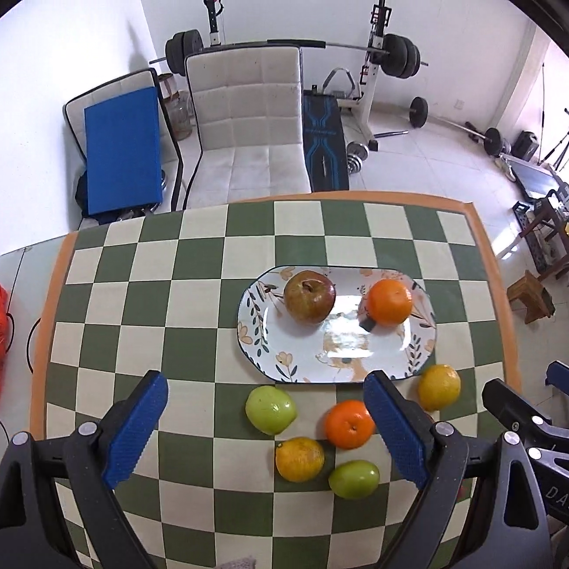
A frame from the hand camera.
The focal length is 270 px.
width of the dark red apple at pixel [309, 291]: 62 millimetres
